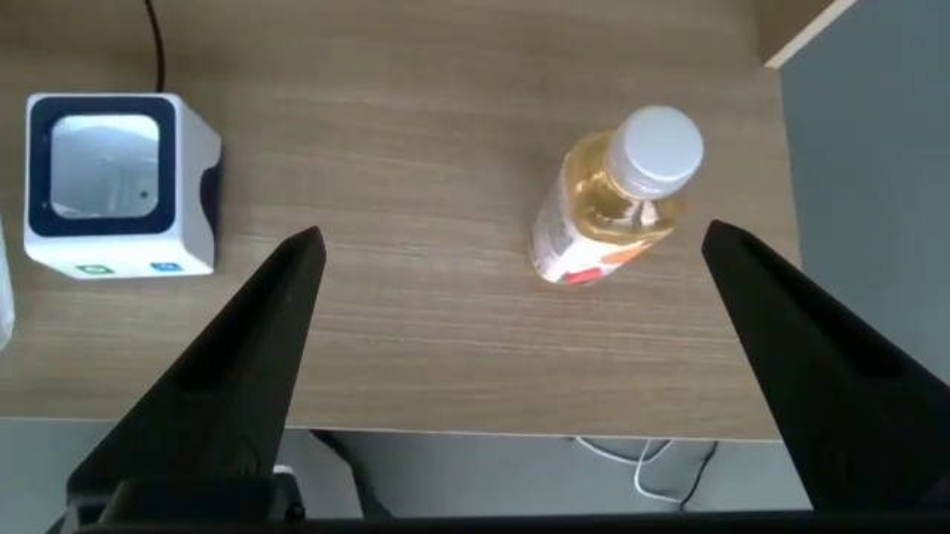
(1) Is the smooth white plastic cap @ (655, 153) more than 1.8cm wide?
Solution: yes
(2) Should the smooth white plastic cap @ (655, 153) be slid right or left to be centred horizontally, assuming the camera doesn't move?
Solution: left
